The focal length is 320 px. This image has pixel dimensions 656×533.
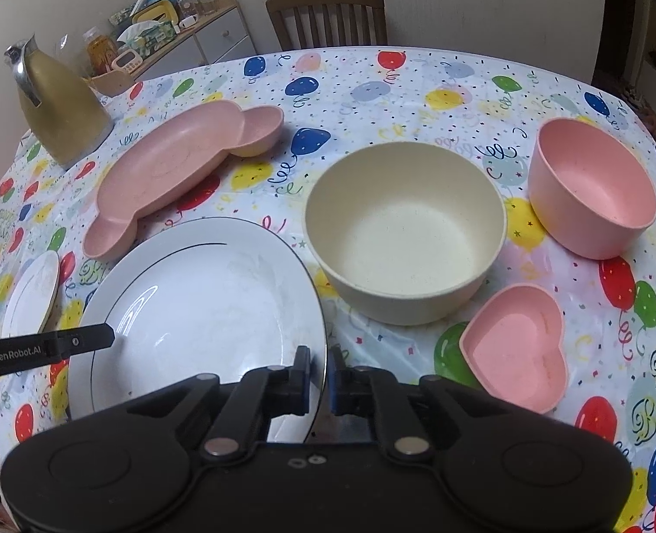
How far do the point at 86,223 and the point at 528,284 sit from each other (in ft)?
1.426

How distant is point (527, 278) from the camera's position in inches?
7.25

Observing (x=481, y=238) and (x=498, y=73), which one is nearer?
(x=481, y=238)

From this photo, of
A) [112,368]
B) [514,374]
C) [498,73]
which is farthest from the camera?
[498,73]

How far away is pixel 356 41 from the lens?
2.865 ft

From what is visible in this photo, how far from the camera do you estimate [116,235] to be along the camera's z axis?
0.269m

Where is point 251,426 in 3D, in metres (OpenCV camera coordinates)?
(-0.016, 0.034, 0.062)

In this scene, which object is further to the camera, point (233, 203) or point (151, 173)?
point (151, 173)

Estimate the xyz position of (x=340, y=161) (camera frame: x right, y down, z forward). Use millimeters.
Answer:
(8, -64, 191)

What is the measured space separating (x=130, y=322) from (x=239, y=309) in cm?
8.9

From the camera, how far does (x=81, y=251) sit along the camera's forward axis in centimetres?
28.2

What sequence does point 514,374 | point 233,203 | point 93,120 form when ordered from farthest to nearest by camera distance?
point 93,120
point 233,203
point 514,374

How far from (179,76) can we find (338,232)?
511 mm

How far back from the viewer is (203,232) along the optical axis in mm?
200

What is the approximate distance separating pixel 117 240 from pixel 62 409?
16.7 centimetres

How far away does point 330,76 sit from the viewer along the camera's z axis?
1.199ft

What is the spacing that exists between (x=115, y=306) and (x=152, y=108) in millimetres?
431

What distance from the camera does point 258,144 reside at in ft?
0.896

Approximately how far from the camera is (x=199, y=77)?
0.453 m

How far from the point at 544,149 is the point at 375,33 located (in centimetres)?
84.1

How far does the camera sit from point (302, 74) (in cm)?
38.2

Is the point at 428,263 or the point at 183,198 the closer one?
the point at 428,263

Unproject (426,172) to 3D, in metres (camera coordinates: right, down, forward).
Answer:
(0.063, -0.061, 0.196)
